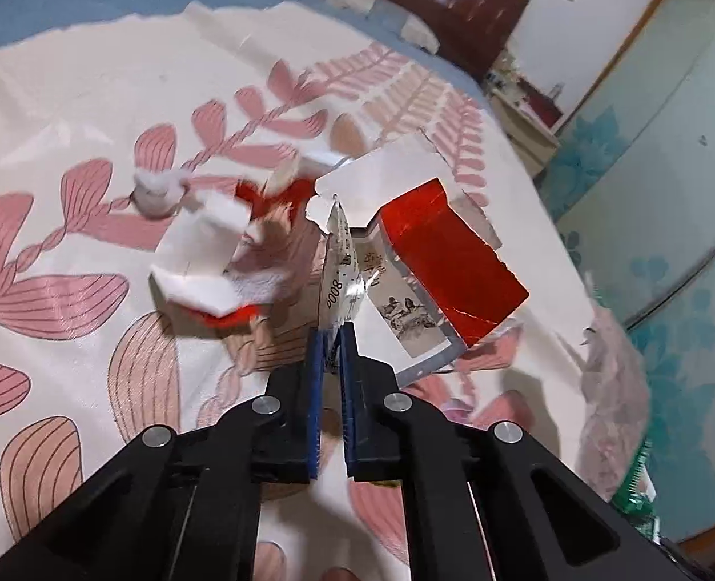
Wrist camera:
The torn red-and-silver wrapper at (420, 253) has a depth from the camera of 13 cm.
Looking through the camera, the point at (420, 318) is about 13 cm away.
The picture puts the point at (47, 137) at a depth of 15 cm.
